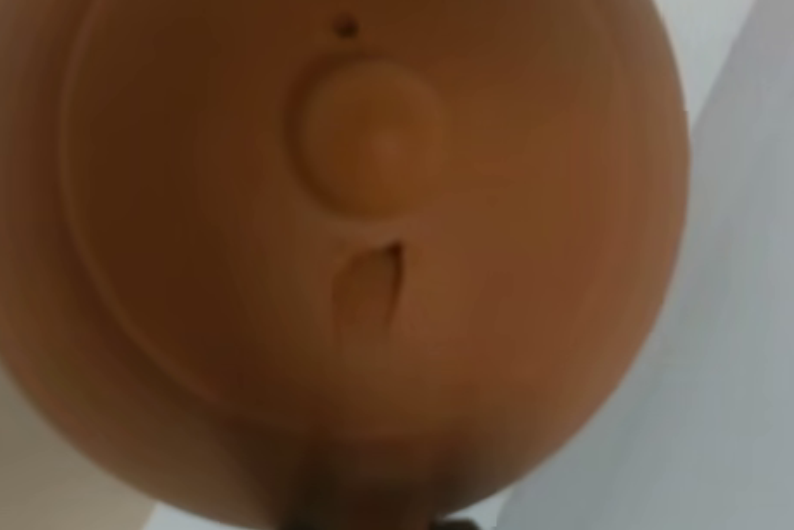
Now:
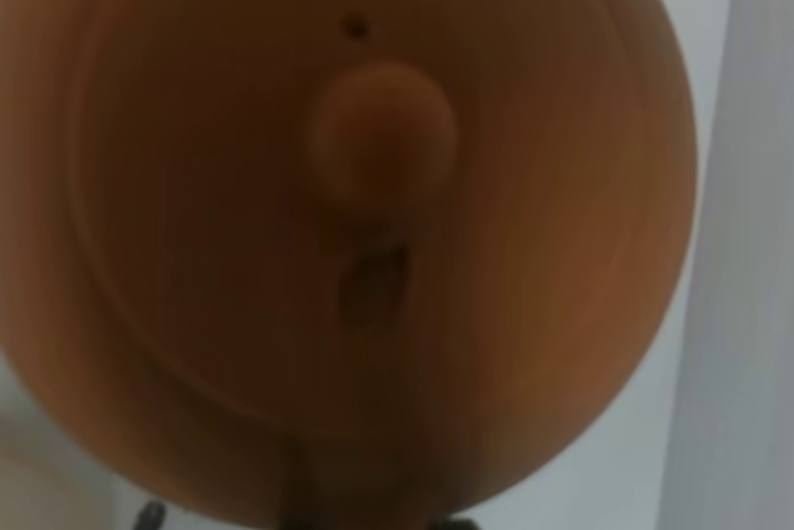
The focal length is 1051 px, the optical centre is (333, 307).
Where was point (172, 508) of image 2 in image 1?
hidden
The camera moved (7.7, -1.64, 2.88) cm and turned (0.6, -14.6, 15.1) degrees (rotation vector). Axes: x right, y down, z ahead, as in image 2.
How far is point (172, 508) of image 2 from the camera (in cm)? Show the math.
Same point in image 1: hidden, so can't triangulate
Depth by eye ≈ 23.4 cm
